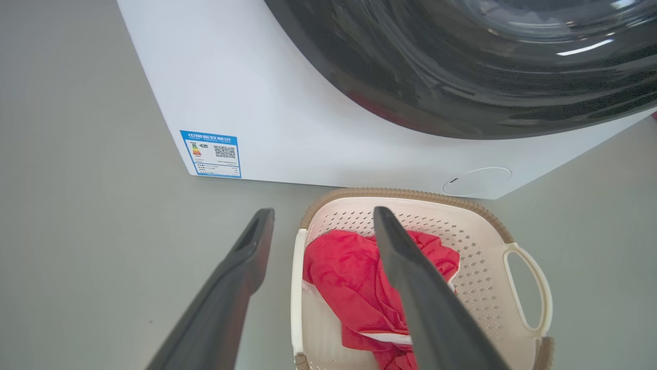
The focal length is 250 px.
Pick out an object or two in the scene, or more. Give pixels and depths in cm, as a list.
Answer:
- basket (482, 246): 39.2 cm

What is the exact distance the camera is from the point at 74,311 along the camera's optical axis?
1.029 ft

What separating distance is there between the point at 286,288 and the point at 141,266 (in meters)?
0.212

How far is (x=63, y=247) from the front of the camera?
1.122 ft

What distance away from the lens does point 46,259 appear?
330 millimetres

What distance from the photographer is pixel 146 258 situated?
0.363 meters

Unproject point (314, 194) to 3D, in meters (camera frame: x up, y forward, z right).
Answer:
(0.002, 0.478, -0.025)

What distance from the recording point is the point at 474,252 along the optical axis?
402 millimetres

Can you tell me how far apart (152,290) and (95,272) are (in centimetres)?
8.3

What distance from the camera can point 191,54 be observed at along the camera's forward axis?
9.12 inches

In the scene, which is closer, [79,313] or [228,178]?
[79,313]

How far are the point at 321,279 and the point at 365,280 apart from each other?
65mm

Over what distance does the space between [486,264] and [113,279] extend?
546 mm

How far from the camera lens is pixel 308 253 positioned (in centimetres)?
38.6

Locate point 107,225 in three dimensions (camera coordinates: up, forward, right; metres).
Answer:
(-0.045, 0.371, -0.333)

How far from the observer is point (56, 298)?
314 mm
